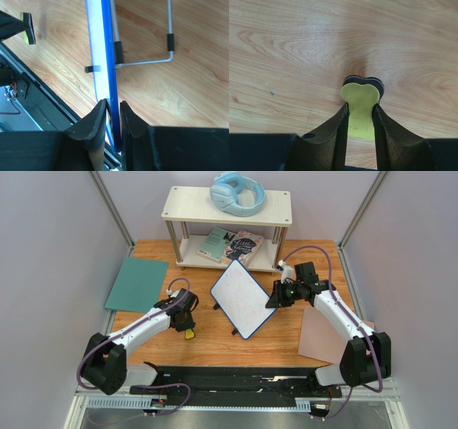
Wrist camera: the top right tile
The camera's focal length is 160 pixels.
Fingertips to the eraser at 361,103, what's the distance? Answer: Roughly 1.3 cm.
